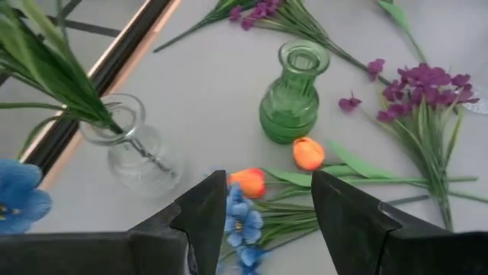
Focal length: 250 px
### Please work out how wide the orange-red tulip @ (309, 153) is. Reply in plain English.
Close to 3.9 cm.

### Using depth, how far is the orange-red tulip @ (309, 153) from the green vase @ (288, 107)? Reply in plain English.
Straight line: 6.7 cm.

